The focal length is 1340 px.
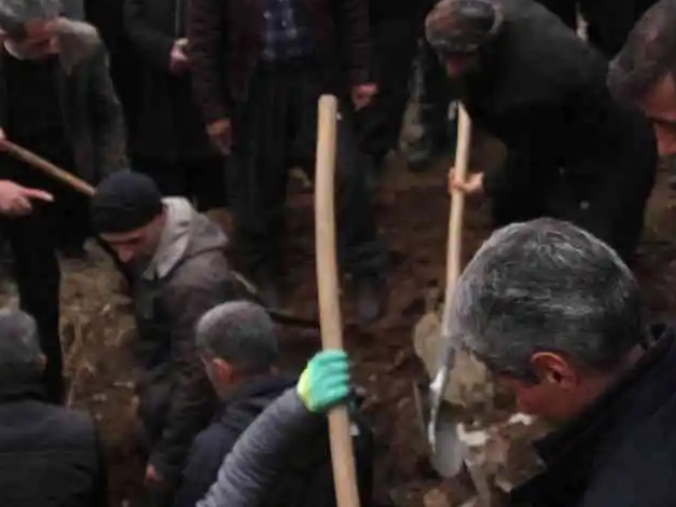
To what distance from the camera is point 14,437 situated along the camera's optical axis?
12.9ft

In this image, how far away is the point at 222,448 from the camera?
3772 mm

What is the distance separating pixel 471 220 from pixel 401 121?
1.02 m

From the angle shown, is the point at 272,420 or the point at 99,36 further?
the point at 99,36

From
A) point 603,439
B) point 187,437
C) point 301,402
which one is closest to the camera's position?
point 603,439

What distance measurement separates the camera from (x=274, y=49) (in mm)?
5779

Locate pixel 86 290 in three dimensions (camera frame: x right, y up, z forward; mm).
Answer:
(-1280, -188, 6860)

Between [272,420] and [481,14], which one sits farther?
[481,14]

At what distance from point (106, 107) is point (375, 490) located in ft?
6.54

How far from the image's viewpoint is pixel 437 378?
15.5 feet

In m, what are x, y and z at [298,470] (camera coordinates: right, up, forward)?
(-0.11, -0.59, 3.67)

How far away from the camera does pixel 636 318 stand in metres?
2.21

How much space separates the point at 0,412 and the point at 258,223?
7.66 ft

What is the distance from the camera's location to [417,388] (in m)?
5.53

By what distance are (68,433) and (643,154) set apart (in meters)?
2.38

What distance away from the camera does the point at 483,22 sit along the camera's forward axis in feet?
15.6

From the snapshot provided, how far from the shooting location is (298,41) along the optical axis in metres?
5.79

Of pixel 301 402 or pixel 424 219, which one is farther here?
pixel 424 219

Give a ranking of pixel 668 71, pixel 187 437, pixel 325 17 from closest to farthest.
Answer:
pixel 668 71
pixel 187 437
pixel 325 17

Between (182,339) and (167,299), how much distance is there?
16cm

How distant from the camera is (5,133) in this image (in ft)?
18.5

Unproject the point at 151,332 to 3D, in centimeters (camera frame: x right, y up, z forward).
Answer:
(-70, -29, 503)

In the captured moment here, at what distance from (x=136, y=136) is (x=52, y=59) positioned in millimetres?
1236
